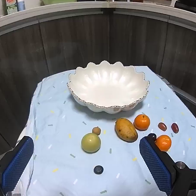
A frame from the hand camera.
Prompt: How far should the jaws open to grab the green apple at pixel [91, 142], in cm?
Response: 4.7

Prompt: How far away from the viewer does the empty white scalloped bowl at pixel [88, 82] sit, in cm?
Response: 52.5

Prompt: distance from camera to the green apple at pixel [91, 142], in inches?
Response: 11.5

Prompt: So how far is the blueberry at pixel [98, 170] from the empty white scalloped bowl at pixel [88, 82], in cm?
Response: 34.5

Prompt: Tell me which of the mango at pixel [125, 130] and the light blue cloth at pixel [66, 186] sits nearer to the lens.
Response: light blue cloth

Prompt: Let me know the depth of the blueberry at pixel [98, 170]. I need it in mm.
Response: 262

